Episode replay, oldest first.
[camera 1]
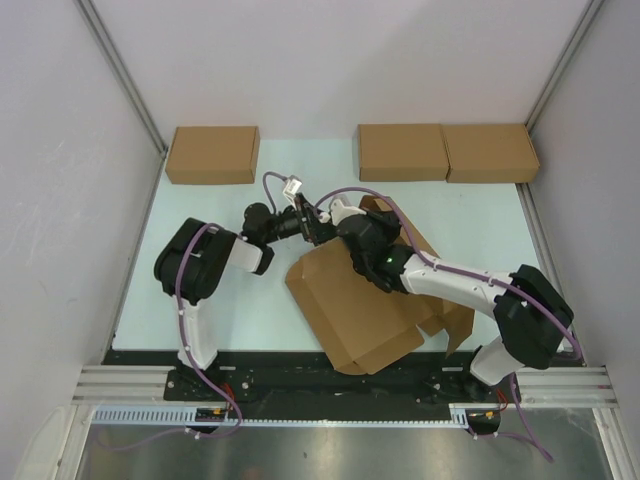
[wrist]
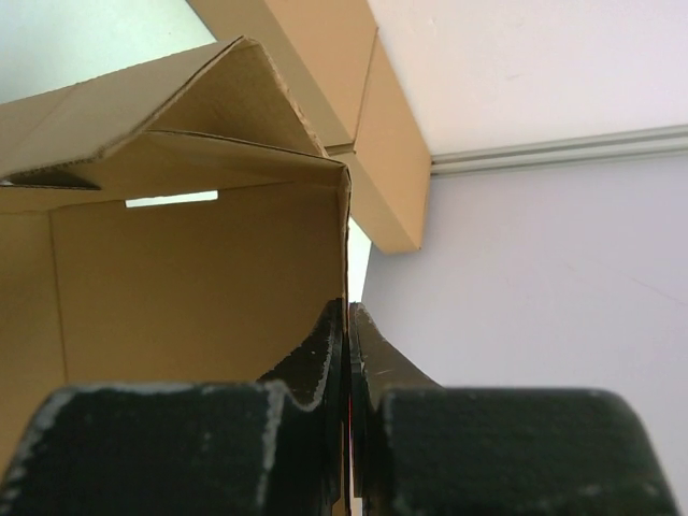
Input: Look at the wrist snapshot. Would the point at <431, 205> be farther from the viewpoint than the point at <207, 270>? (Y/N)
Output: Y
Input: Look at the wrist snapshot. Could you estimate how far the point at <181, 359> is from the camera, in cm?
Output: 20.5 centimetres
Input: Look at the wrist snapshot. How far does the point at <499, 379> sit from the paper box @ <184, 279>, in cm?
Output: 49.2 centimetres
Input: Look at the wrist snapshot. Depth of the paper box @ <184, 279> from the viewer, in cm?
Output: 20.2 centimetres
